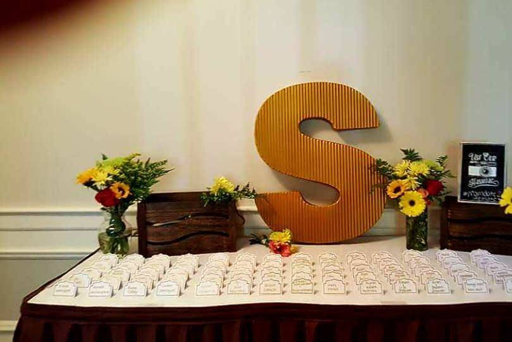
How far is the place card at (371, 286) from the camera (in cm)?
108.4
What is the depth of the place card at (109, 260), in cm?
128.9
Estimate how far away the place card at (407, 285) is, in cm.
108.1
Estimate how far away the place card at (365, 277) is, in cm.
113.7
